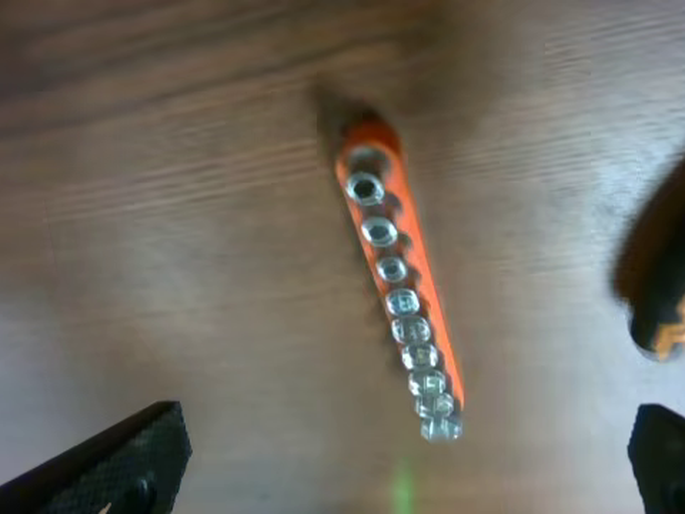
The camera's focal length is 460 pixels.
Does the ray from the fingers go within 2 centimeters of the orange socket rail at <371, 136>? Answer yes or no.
No

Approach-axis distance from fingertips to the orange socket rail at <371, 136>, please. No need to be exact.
About 4 centimeters

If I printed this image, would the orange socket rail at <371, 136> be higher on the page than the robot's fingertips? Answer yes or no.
Yes

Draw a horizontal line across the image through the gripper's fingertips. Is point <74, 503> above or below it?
Below

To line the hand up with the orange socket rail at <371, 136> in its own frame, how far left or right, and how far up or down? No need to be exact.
Left by 1 centimeter, then up by 5 centimeters

